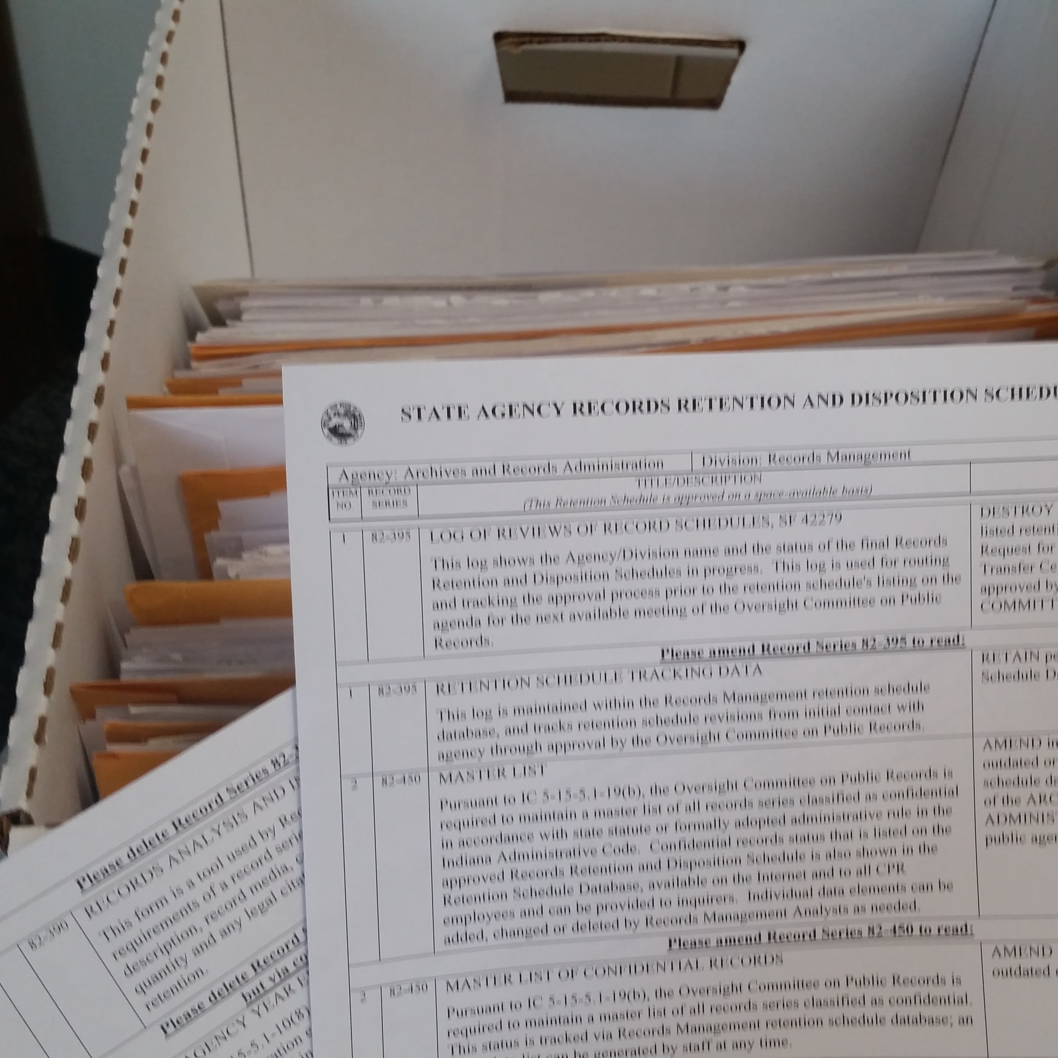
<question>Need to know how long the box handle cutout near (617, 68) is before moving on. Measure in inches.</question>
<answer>roughly 3.3 in</answer>
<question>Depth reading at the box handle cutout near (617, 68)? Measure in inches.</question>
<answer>roughly 20.2 in</answer>
